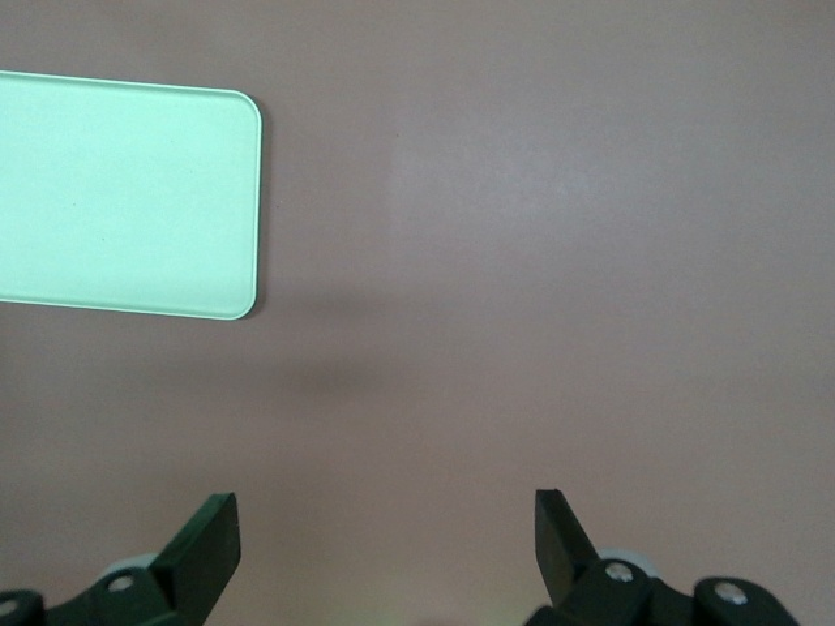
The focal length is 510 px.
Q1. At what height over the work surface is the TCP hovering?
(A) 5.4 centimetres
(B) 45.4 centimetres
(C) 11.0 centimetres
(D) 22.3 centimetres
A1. B

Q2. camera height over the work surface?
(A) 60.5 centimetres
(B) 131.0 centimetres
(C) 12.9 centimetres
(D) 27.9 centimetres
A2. A

